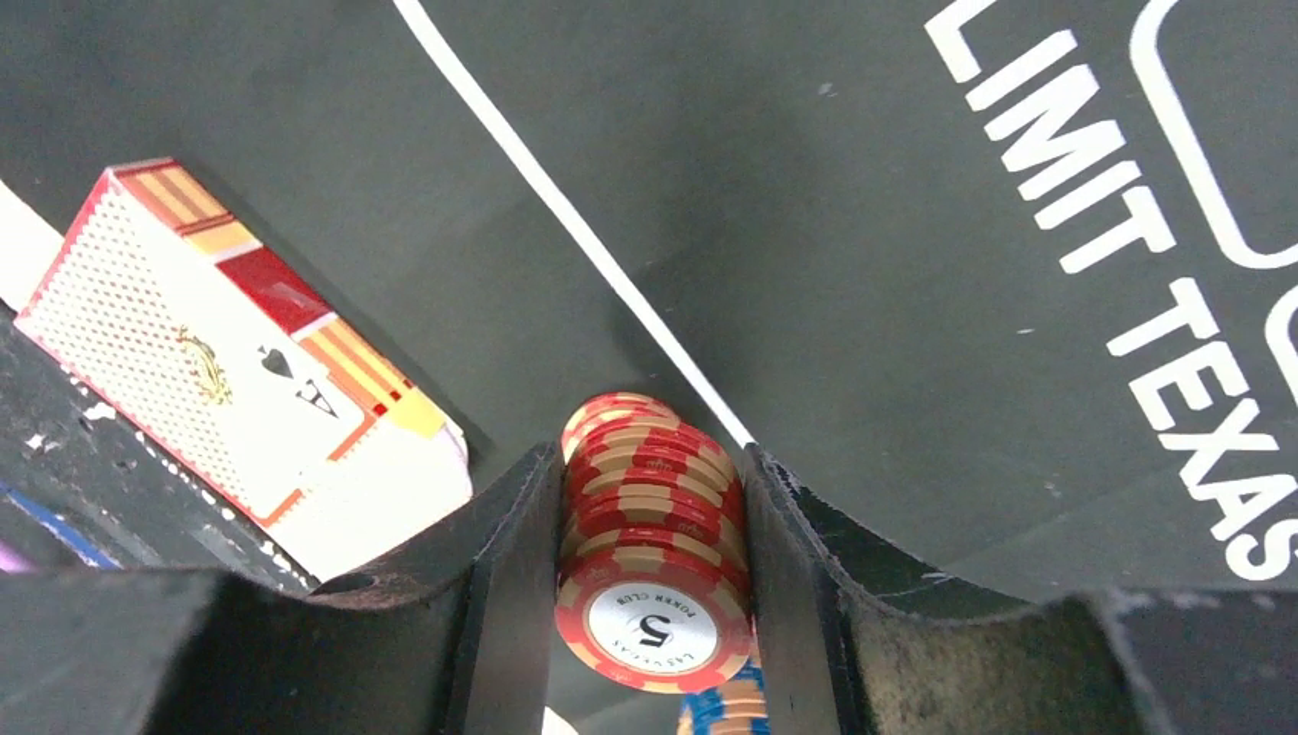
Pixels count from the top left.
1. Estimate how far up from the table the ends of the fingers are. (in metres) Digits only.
0.048
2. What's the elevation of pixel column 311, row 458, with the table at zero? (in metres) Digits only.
0.020
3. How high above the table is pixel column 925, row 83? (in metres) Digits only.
0.000
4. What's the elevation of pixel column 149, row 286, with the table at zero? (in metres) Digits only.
0.021
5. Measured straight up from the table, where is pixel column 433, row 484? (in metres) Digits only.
0.017
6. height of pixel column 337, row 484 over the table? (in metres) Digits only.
0.018
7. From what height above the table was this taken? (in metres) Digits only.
0.171
